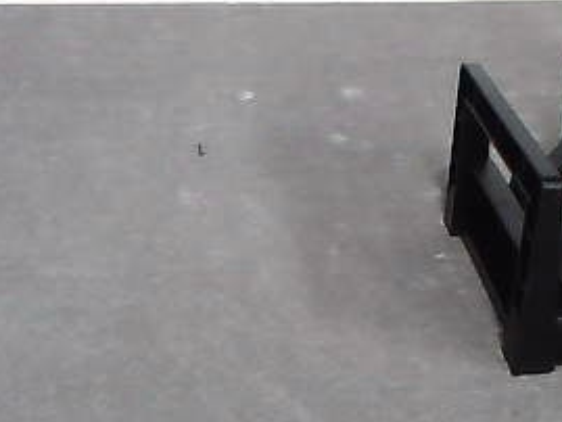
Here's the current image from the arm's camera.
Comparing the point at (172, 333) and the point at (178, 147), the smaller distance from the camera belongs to the point at (172, 333).
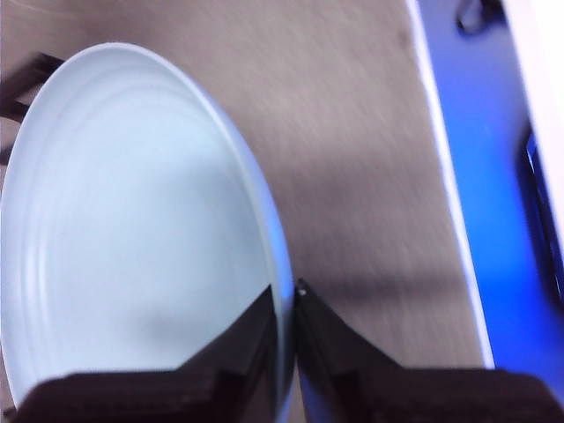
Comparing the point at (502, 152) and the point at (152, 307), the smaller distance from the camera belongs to the point at (152, 307).
